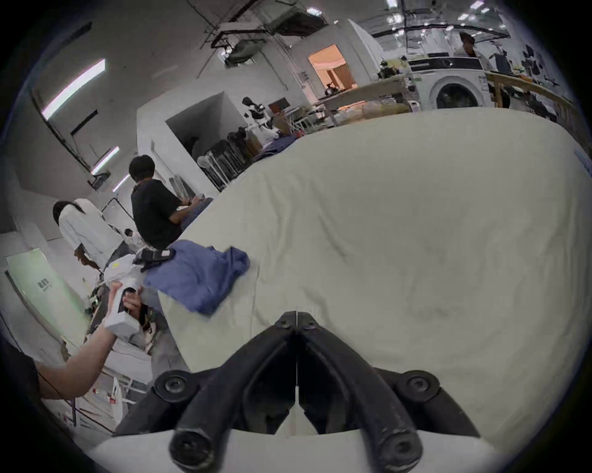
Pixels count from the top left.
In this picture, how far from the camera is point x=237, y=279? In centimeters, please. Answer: Looks like 33.5 centimeters.
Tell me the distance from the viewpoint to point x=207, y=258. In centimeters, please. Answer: 33.6 centimeters, roughly.
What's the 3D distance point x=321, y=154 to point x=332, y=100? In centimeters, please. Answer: Close to 105.9 centimeters.
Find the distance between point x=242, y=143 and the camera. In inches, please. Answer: 162.4 inches, roughly.
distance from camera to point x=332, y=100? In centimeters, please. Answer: Around 118.4 centimeters.
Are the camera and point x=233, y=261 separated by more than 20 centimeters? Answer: Yes
